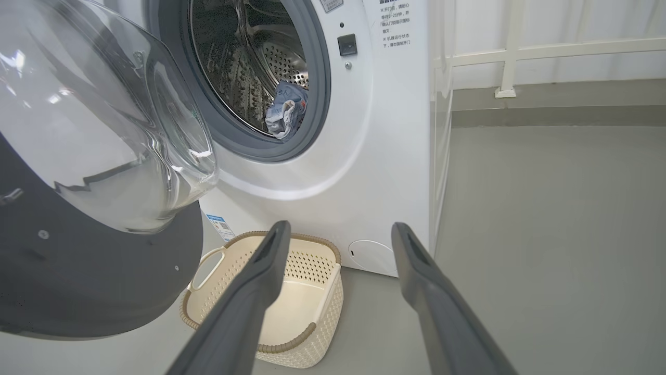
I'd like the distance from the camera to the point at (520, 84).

39.6 in

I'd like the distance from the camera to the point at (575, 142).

30.9 in

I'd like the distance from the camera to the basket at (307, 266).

22.5 in

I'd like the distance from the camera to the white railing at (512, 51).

34.4 in

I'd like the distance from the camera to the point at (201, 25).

19.6 in

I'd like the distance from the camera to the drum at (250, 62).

26.5 in

